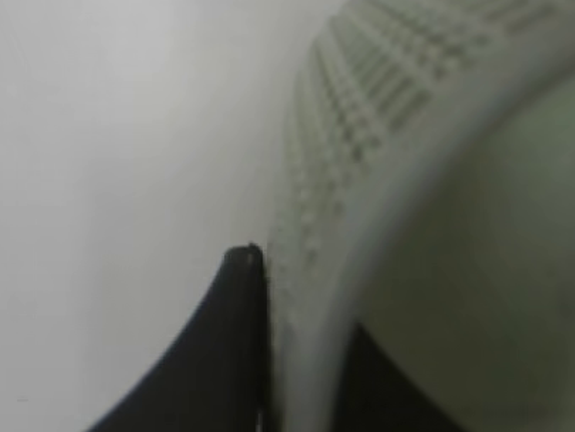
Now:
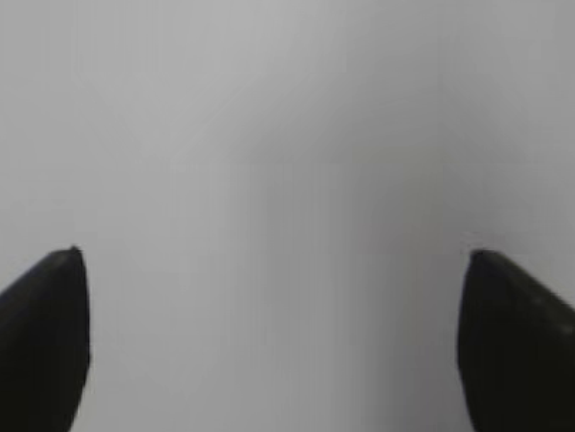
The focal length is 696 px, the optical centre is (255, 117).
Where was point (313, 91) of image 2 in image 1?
out of view
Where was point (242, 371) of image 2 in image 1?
out of view
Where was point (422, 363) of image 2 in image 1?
out of view
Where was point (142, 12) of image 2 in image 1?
out of view
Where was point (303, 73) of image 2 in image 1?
out of view
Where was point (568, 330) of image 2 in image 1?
on the gripper
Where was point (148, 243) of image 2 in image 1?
out of view
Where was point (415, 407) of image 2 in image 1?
out of view
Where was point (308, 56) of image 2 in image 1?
out of view
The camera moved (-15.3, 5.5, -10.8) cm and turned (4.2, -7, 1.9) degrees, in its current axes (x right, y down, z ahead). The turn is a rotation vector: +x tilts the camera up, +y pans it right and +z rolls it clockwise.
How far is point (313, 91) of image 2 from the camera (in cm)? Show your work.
In image 1: out of view, so can't triangulate
Depth: about 32.4 cm
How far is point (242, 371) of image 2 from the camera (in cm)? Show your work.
In image 1: out of view, so can't triangulate
Depth: about 34.4 cm
